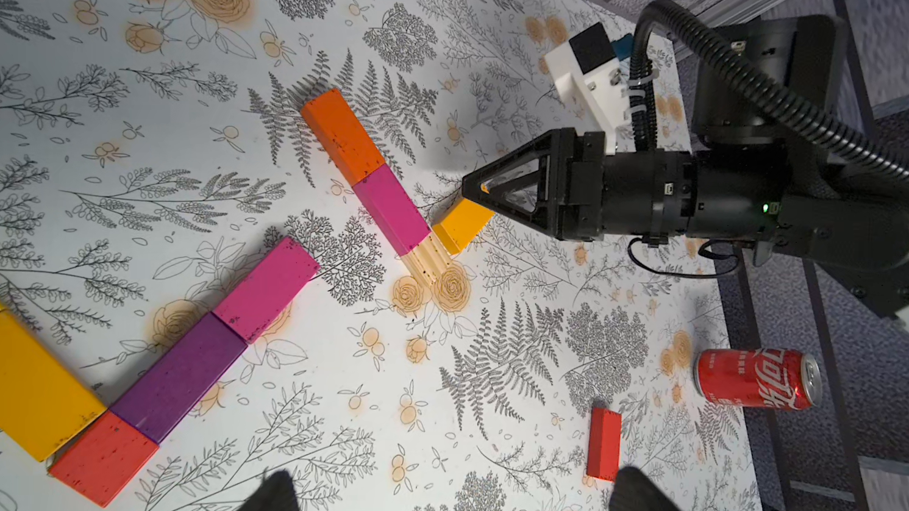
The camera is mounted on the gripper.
**Question:** Side of the red corner block at (604, 419) with respect to the end effector: left or right?
**Answer:** Right

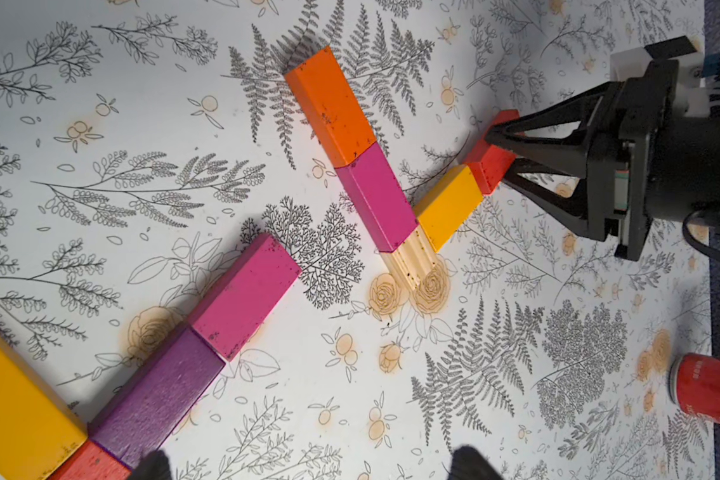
**Question:** Side of the purple block at (136, 421) with respect to the end effector: left or right?
**Answer:** Left

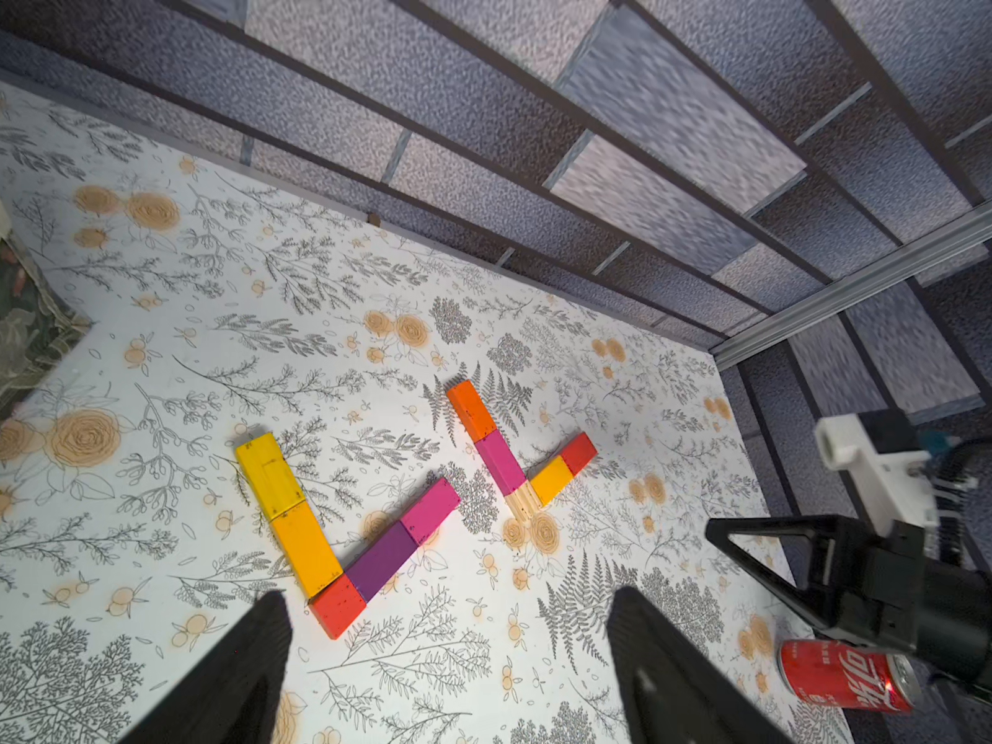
**Question:** Side of the yellow block at (296, 528) with respect to the end effector: left or right?
**Answer:** Left

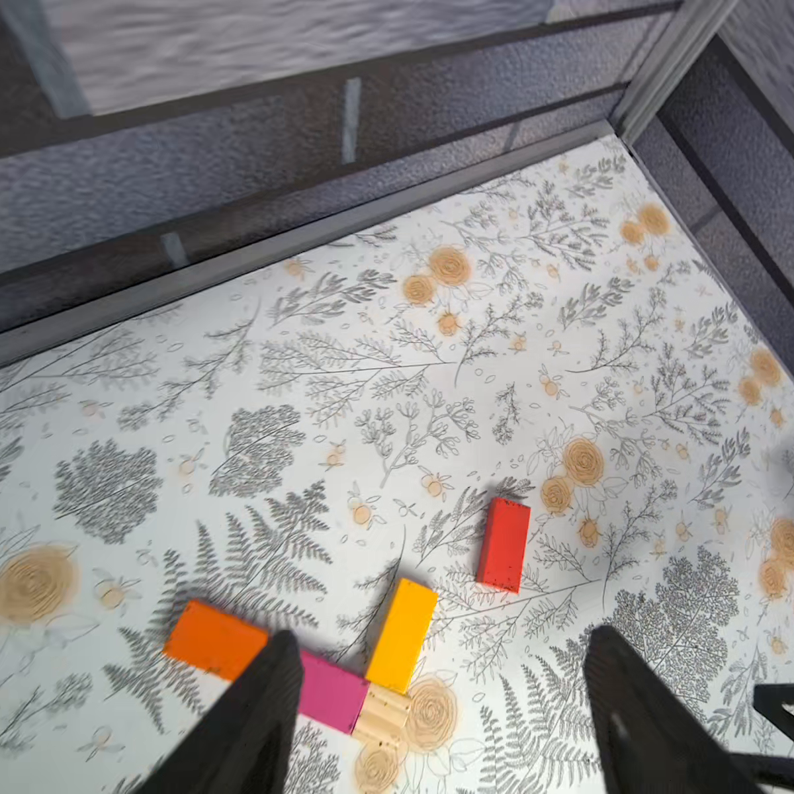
**Question:** Side of the purple block at (333, 693) with respect to the end effector: left or right?
**Answer:** Left

